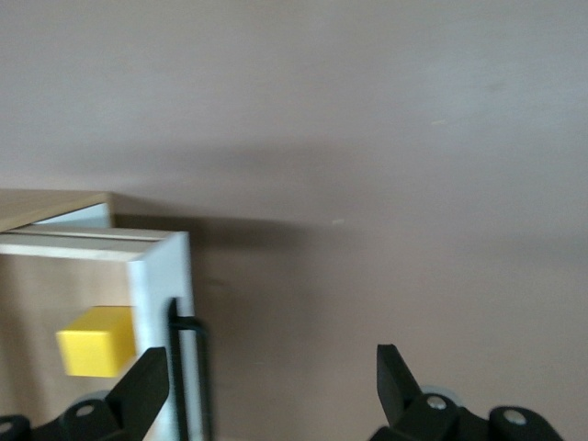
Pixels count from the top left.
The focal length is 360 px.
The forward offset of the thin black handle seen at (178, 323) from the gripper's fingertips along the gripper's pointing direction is 16.7 centimeters.
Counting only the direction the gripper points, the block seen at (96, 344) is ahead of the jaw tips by 16.7 centimeters.
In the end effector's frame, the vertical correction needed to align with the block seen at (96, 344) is 7.7 centimeters down.
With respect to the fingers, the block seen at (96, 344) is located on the left.
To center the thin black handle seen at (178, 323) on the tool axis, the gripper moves 9.9 centimeters to the left and 5.6 centimeters down.
